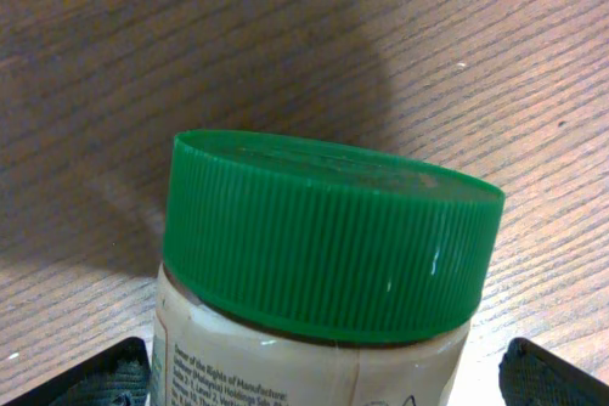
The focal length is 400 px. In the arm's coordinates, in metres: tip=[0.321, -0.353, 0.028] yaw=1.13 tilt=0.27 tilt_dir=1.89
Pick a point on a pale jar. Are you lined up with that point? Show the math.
Pale jar: at (295, 377)
Where the gripper would land: (300, 297)
Offset right in the picture ≈ -0.009 m
Offset up in the picture ≈ 0.018 m (measured parallel to the ground, though from here the point appears below the landing spot)
Picture right, in the arm's axes = (cos(yaw), sin(yaw)) = (cos(1.13), sin(1.13)) = (0.427, 0.904)
Picture up, in the arm's axes = (-sin(yaw), cos(yaw)) = (-0.904, 0.427)
Move = offset right * picture right + offset up * picture up = -0.009 * (0.427, 0.904) + 0.018 * (-0.904, 0.427) = (-0.020, 0.000) m
Goal = tip + move = (0.321, -0.353) + (-0.020, 0.000) = (0.301, -0.353) m
Distance to move = sqrt((-0.020)^2 + 0.000^2) = 0.02000 m
Lined up (within 0.02 m)? 0.02000 >= 0.02, so no
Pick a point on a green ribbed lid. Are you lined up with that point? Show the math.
Green ribbed lid: at (333, 237)
Where the gripper would land: (300, 297)
Offset right in the picture ≈ -0.004 m
Offset up in the picture ≈ 0.040 m
Picture right, in the arm's axes = (cos(yaw), sin(yaw)) = (cos(1.13), sin(1.13)) = (0.427, 0.904)
Picture up, in the arm's axes = (-sin(yaw), cos(yaw)) = (-0.904, 0.427)
Move = offset right * picture right + offset up * picture up = -0.004 * (0.427, 0.904) + 0.040 * (-0.904, 0.427) = (-0.038, 0.013) m
Goal = tip + move = (0.321, -0.353) + (-0.038, 0.013) = (0.283, -0.340) m
Distance to move = sqrt((-0.038)^2 + 0.013^2) = 0.040 m
Lined up (within 0.02 m)? 0.040 >= 0.02, so no
